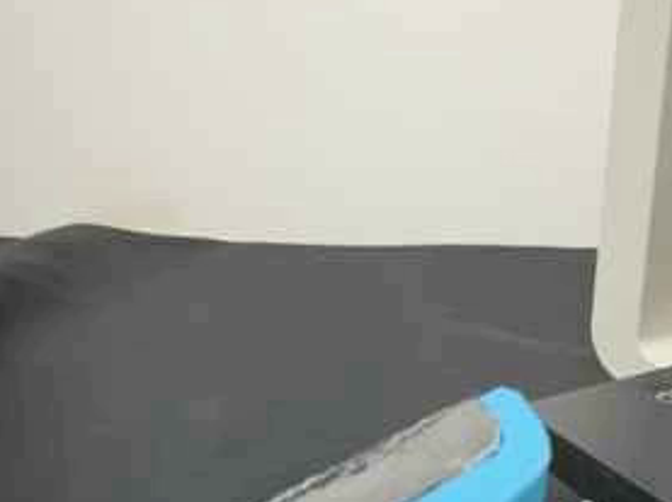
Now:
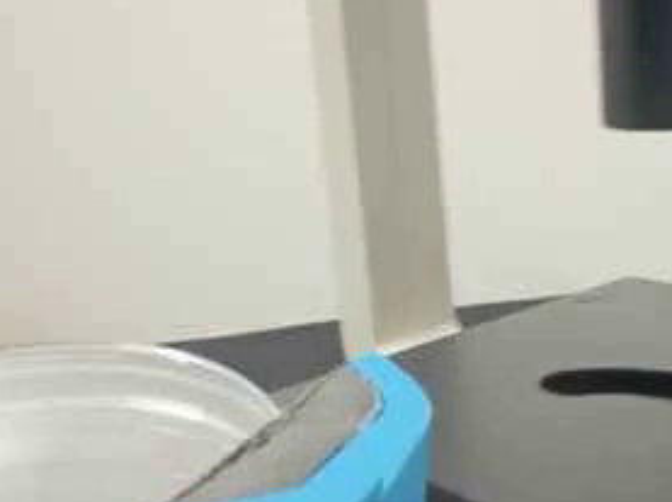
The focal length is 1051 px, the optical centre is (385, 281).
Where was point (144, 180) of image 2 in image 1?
[299, 75]
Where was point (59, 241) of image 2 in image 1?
[204, 128]
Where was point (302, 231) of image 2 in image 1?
[456, 150]
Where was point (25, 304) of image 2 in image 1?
[162, 189]
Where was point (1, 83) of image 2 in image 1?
out of view
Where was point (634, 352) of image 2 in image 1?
out of view
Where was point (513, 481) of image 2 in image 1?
out of view
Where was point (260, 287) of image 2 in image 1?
[404, 203]
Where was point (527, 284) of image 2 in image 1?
out of view
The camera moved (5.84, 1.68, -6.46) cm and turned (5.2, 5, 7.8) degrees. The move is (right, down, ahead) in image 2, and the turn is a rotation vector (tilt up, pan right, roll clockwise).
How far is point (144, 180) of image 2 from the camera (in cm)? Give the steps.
Same point in image 1: (299, 75)
Lens distortion: small
Corrected for the turn = (299, 75) rotated by (-5.2, -5, -7.8) degrees = (187, 190)
Shift in x = 187 - 144 = 43 px
Pixels from centre = 187 - 385 = -198 px
Depth = (focal length · move right - pixels from centre · move ahead) / shift = (1051 · 5.84 - (-198) · (-6.46)) / 43 = (6137.84 - 1279.08) / 43 = 4858.76 / 43 = 113.0 cm
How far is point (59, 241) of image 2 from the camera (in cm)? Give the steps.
Same point in image 1: (204, 128)
Lens distortion: small
Corrected for the turn = (204, 128) rotated by (-5.2, -5, -7.8) degrees = (97, 255)
Shift in x = 97 - 59 = 38 px
Pixels from centre = 97 - 385 = -288 px
Depth = (focal length · move right - pixels from centre · move ahead) / shift = (1051 · 5.84 - (-288) · (-6.46)) / 38 = (6137.84 - 1860.48) / 38 = 4277.36 / 38 = 112.6 cm
